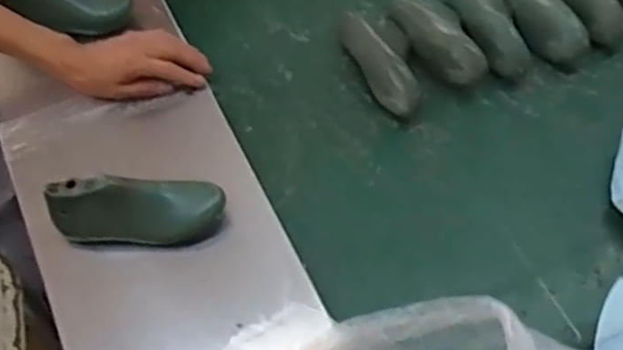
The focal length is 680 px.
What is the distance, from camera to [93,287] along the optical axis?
0.703 metres

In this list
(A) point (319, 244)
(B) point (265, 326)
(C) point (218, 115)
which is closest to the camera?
(B) point (265, 326)

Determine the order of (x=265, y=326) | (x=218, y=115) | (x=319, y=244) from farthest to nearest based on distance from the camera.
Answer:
(x=218, y=115) → (x=319, y=244) → (x=265, y=326)

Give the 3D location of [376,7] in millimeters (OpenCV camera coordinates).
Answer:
(89, -226, 918)

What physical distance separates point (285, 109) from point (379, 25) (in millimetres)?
175

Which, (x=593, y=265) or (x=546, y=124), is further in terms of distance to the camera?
(x=546, y=124)

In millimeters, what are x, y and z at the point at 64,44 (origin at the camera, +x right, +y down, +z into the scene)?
(-287, -152, 813)

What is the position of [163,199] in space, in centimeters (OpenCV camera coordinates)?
(-14.6, 2.5, 67.6)

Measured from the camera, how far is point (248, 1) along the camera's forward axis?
0.926 meters

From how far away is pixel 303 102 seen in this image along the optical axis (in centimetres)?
84.6

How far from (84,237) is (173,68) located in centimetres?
22.5

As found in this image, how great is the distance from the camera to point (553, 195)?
29.63 inches

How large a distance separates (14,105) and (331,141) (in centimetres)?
40.1

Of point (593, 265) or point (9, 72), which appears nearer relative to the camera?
point (593, 265)

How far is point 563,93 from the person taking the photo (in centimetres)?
84.3

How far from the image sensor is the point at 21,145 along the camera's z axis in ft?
2.594

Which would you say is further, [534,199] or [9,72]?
[9,72]

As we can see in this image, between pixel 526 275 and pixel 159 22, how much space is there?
21.75 inches

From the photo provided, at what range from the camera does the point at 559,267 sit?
2.332 ft

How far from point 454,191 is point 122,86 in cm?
39.6

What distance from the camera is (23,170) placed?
78.1cm

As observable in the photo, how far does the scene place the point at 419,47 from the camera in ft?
2.832

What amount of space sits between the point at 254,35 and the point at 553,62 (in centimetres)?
38.5
